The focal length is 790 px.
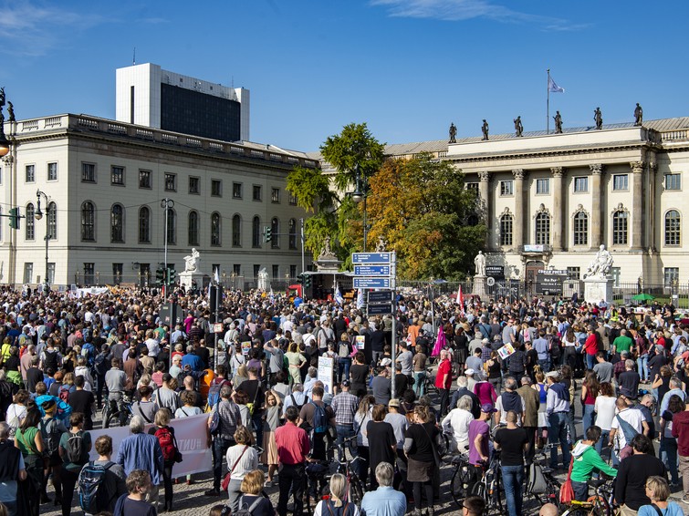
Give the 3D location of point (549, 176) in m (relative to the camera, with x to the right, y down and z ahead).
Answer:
(18.13, -7.21, 70.11)

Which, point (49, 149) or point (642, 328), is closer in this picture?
point (642, 328)

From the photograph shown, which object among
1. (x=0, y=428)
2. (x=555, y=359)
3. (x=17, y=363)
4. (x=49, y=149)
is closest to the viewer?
(x=0, y=428)

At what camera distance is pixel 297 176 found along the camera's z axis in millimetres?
69852

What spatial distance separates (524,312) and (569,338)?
10.2 metres

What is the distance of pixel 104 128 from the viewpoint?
202 ft

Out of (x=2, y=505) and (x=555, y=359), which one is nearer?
(x=2, y=505)

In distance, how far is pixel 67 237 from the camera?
192 ft

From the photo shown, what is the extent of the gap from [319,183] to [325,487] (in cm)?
5894

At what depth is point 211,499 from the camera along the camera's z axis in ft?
39.9

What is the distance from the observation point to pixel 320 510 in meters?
7.97

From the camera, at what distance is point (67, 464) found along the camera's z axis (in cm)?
1046

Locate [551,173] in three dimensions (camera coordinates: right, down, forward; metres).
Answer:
(18.18, -7.41, 69.67)

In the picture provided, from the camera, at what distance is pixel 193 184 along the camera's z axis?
68.9 m

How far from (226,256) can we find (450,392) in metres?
54.7

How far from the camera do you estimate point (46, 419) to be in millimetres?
10953

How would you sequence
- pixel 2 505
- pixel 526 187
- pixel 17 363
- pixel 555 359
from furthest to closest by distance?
1. pixel 526 187
2. pixel 555 359
3. pixel 17 363
4. pixel 2 505

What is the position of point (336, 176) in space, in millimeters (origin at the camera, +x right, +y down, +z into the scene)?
(-726, -7213, 69997)

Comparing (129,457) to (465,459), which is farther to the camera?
(465,459)

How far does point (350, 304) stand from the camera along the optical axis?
36.9m

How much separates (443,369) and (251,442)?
7673mm

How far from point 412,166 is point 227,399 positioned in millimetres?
55244

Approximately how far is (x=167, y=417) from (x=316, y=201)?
69224 mm
